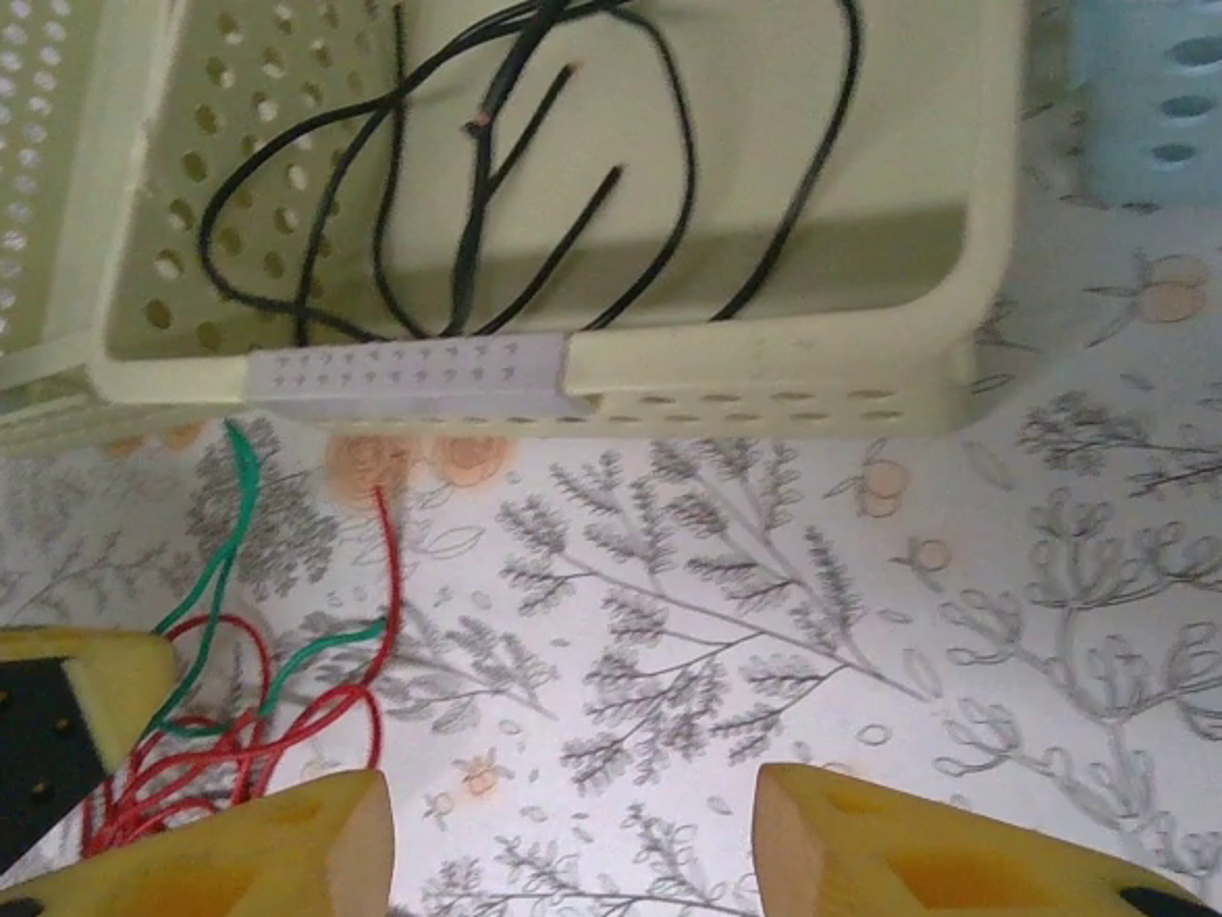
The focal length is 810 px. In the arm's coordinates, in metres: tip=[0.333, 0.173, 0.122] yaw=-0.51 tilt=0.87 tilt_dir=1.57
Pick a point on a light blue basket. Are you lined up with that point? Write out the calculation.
Light blue basket: pixel (1146, 67)
Going straight down, the gripper lands at: (805, 770)
Offset right in the image ≈ 0.079 m
Offset up in the image ≈ 0.108 m
Image right, in the arm's axes = (cos(yaw), sin(yaw)) = (cos(-0.51), sin(-0.51)) = (0.873, -0.488)
Image up, in the arm's axes = (-sin(yaw), cos(yaw)) = (0.488, 0.873)
Move = offset right × image right + offset up × image up = 0.079 × (0.873, -0.488) + 0.108 × (0.488, 0.873) = (0.122, 0.056) m
New position = tip + move = (0.333, 0.173) + (0.122, 0.056) = (0.455, 0.229) m
Distance to move = √(0.122² + 0.056²) = 0.134 m
Lined up (within 0.02 m)? 0.134 ≥ 0.02, so no
